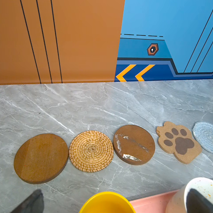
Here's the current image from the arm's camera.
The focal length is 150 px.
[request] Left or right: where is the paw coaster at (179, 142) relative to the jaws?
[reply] right
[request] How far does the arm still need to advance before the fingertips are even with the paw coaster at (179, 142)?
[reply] approx. 26.7 cm
